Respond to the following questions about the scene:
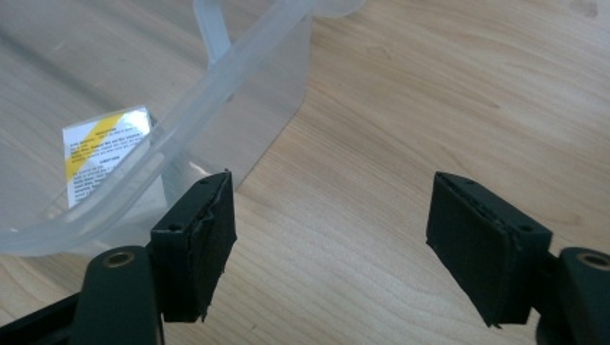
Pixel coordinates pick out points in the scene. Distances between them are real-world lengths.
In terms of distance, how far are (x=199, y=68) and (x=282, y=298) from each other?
0.586ft

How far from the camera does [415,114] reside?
9.12 inches

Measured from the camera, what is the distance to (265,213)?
0.649 feet

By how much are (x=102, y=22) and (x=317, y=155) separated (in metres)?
0.21

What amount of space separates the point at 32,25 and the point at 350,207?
0.29 meters

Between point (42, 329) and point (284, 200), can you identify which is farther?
point (284, 200)

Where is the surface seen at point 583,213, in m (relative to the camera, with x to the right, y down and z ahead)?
(0.185, 0.026, 0.204)

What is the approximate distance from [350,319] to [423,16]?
255mm

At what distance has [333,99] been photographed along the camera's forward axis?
234mm

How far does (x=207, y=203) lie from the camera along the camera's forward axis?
8.0cm

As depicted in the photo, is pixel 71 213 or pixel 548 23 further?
pixel 548 23

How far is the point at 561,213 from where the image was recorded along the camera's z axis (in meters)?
0.20

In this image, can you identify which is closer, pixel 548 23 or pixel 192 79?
pixel 192 79

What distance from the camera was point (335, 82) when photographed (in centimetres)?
24.0

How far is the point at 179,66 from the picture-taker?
24.0cm

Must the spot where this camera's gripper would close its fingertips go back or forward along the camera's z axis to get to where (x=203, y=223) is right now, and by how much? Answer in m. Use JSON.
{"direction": "back", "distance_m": 0.038}

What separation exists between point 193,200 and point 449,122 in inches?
8.13

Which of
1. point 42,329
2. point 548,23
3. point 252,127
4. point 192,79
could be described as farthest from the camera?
point 548,23

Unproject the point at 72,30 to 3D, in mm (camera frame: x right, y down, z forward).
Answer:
(-188, -116, 252)

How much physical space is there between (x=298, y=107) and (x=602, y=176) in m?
0.22

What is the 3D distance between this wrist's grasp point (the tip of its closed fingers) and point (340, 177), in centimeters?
9.8

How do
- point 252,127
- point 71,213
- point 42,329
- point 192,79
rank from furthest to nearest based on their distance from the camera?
point 192,79 > point 252,127 > point 71,213 > point 42,329

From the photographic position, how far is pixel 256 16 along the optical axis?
0.26 m

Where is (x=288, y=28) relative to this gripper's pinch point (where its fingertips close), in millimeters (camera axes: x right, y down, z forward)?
(-16, -73, 26)

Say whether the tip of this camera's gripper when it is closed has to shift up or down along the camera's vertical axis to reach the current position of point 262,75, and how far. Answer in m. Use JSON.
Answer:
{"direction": "up", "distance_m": 0.060}

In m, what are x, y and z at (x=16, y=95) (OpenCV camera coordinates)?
(-0.209, -0.057, 0.226)

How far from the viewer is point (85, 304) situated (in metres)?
0.05
